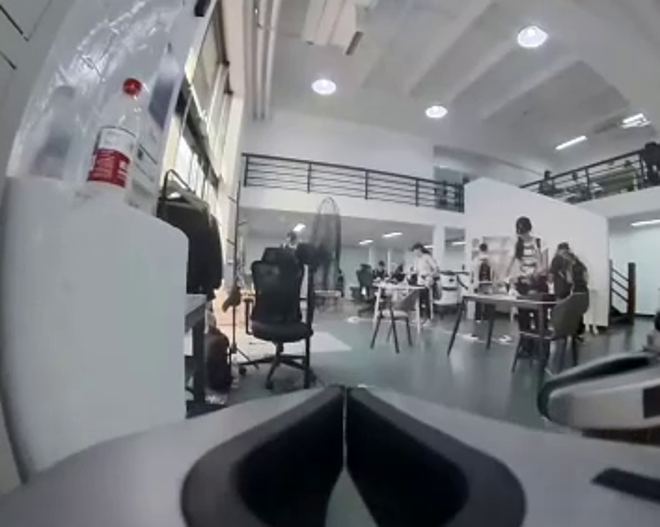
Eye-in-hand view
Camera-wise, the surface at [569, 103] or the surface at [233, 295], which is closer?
The surface at [233, 295].

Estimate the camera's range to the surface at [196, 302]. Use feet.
3.9 feet.

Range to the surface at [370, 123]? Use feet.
20.9 feet.

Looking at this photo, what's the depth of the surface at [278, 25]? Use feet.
12.5 feet.

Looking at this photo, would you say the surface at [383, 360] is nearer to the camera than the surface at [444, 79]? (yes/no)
Yes.

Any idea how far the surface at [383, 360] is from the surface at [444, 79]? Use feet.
17.3 feet.

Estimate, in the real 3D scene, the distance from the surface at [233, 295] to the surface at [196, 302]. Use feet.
4.2 feet.

